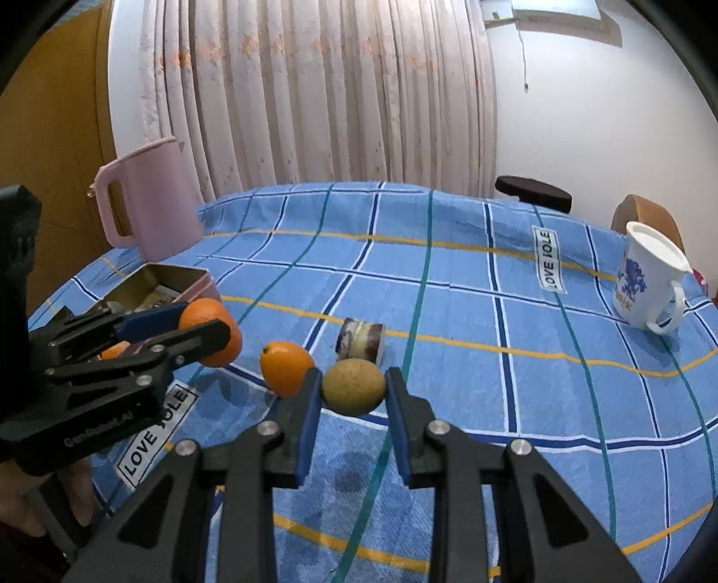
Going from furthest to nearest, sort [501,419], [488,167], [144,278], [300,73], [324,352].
[488,167], [300,73], [144,278], [324,352], [501,419]

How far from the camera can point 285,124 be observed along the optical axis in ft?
3.27

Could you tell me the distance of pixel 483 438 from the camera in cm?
13.5

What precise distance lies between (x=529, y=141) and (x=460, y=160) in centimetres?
77.6

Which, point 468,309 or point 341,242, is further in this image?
point 341,242

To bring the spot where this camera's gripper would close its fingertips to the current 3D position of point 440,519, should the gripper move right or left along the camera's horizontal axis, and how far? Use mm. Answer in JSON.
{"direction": "right", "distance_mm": 19}

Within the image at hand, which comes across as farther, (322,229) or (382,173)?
(382,173)

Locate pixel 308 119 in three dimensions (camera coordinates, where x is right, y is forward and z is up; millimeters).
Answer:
(-193, 1049, 872)

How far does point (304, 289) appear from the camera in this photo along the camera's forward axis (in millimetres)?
279

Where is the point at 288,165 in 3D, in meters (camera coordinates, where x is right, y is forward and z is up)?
(-0.280, 1.107, 0.643)

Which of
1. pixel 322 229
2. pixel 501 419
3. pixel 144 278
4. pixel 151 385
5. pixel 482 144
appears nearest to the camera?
pixel 151 385

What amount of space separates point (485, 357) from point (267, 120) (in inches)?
46.38

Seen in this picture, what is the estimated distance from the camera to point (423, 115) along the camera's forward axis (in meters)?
1.36

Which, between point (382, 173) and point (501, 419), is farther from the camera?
point (382, 173)

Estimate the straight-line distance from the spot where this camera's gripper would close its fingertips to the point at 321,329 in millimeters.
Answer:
103

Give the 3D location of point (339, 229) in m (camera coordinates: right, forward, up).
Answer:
(-0.016, 0.375, 0.108)

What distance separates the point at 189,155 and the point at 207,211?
551 mm

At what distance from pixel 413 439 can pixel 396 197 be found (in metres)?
0.34

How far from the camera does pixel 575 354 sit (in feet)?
0.56

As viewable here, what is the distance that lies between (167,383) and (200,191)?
1054mm

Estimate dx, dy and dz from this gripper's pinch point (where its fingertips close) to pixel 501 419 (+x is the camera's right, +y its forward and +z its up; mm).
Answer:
(93, 13, -34)

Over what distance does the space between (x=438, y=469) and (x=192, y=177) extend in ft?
3.67

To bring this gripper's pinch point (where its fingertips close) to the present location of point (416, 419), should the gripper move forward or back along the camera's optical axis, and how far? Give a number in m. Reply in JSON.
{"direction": "back", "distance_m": 0.048}

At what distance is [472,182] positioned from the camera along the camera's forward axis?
1935mm

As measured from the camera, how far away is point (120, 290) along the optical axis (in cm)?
25.1

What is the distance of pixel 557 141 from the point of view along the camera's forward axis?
1467 millimetres

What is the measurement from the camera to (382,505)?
114 mm
